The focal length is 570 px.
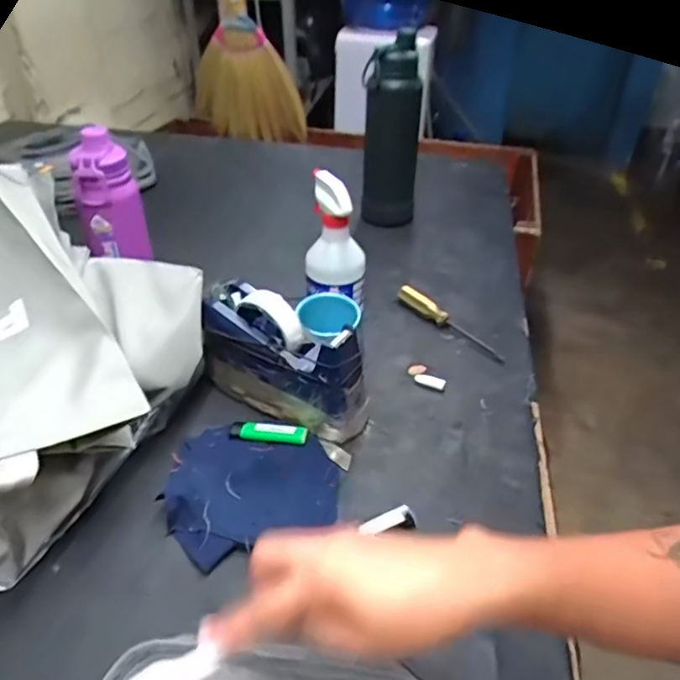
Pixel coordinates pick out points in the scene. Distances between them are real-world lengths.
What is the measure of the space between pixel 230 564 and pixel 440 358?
358mm

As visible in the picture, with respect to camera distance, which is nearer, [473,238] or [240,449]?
[240,449]

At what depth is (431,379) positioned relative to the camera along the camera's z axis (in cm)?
67.3

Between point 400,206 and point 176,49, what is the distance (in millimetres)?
1674

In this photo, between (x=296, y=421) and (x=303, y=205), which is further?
(x=303, y=205)

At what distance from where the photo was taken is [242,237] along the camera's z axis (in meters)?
0.975

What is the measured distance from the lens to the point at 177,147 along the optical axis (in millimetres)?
1409

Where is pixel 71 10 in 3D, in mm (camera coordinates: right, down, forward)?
(-732, -899, 1557)

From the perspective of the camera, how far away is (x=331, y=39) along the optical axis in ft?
7.476

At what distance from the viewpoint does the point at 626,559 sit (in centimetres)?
33.3

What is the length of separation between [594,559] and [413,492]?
0.755 ft

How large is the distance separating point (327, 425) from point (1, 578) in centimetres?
31.6

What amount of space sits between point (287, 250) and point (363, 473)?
46.2cm

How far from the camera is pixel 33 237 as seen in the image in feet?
1.798

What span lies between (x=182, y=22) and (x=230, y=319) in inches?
80.44

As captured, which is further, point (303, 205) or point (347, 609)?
point (303, 205)

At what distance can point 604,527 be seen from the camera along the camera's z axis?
153.1cm

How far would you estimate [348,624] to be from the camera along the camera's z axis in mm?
294

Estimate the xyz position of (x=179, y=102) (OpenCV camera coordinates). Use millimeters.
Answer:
(-622, -917, 2207)

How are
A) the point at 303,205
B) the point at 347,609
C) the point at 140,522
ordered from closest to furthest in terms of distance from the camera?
the point at 347,609, the point at 140,522, the point at 303,205

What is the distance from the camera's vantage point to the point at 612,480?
1581mm

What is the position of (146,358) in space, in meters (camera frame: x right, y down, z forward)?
(-0.194, 0.018, 0.571)

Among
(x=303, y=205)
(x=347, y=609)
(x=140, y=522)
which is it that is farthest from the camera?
(x=303, y=205)
